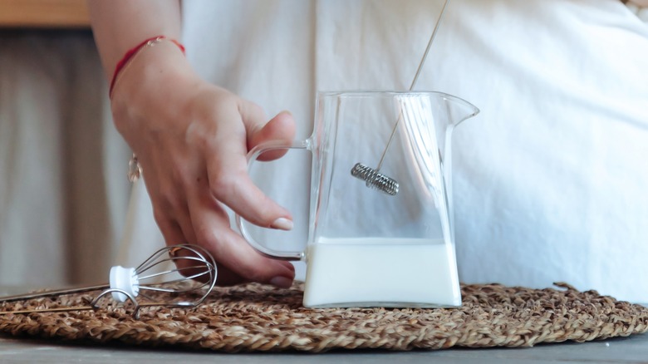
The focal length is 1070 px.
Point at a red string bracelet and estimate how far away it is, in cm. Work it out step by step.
Location: (135, 52)
Edge pixels: (108, 91), (174, 39)
Size in pixels = √((174 - 108)² + (91 - 39)²) = 84 px
Actual size ≈ 6.0 cm
Distance = focal length × actual size / size in pixels = 1070 × 6.0 / 84 = 76.4 cm
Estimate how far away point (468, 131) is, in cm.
77.4
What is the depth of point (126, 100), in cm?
73.7
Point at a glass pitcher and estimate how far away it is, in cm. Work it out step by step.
Location: (371, 218)
Edge pixels: (368, 306), (390, 91)
Size in pixels = √((390 - 368)² + (306 - 91)²) = 216 px
Actual size ≈ 11.5 cm
Distance = focal length × actual size / size in pixels = 1070 × 11.5 / 216 = 57.0 cm
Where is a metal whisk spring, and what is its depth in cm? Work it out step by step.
Location: (375, 179)
Edge pixels: (353, 167), (397, 191)
Size in pixels = √((397 - 353)² + (191 - 167)²) = 50 px
Actual size ≈ 2.7 cm
Distance = focal length × actual size / size in pixels = 1070 × 2.7 / 50 = 57.8 cm
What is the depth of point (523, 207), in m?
0.766
